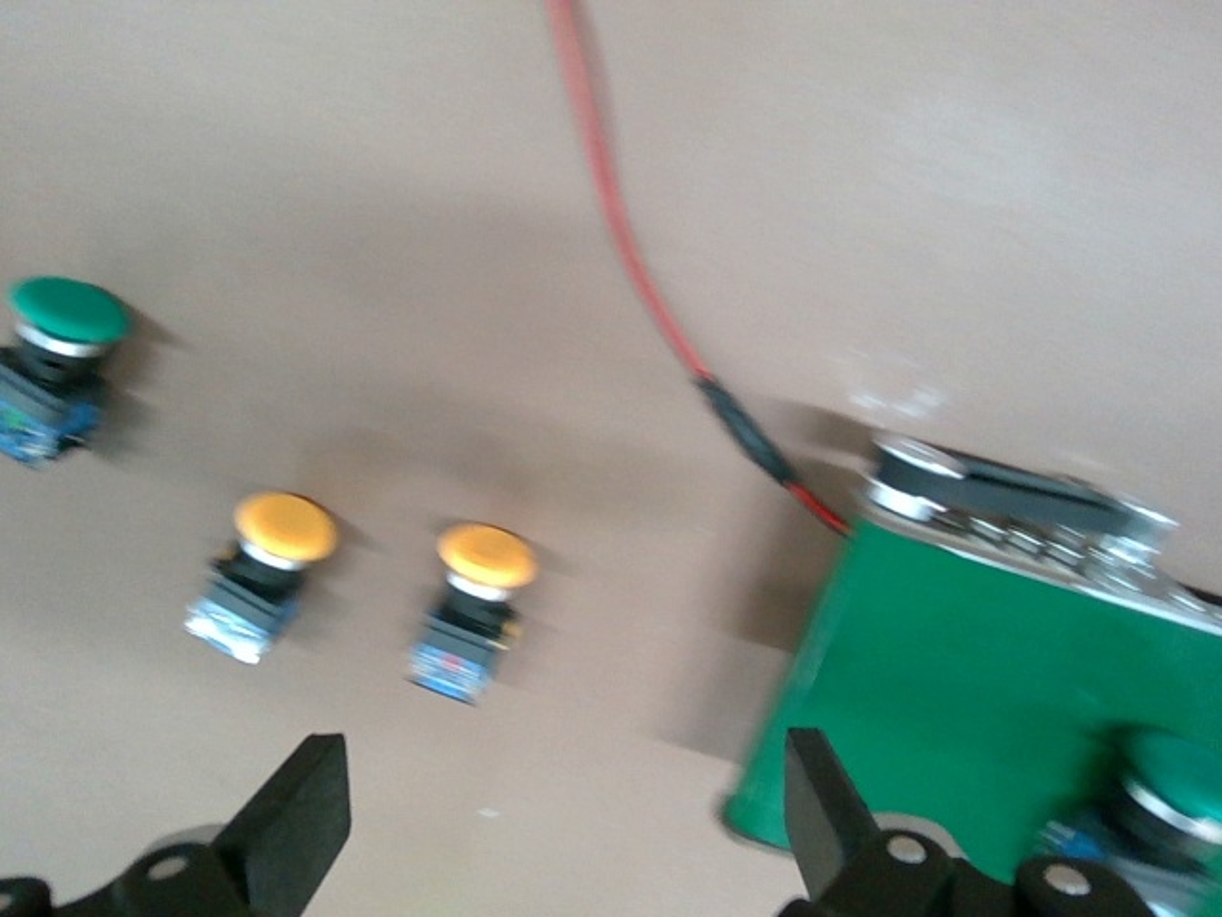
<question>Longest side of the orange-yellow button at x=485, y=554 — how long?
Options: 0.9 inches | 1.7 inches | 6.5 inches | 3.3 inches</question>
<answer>1.7 inches</answer>
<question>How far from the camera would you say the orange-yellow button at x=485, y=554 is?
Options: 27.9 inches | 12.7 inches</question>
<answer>12.7 inches</answer>
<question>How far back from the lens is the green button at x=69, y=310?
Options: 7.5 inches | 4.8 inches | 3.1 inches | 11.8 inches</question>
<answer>11.8 inches</answer>
